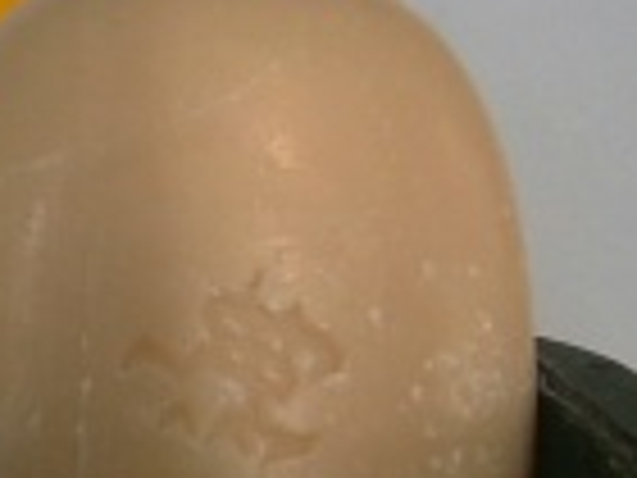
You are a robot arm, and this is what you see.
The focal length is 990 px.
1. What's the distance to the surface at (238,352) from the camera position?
6.8 cm
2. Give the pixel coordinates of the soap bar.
(216,430)
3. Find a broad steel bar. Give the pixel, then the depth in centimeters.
Not in the image
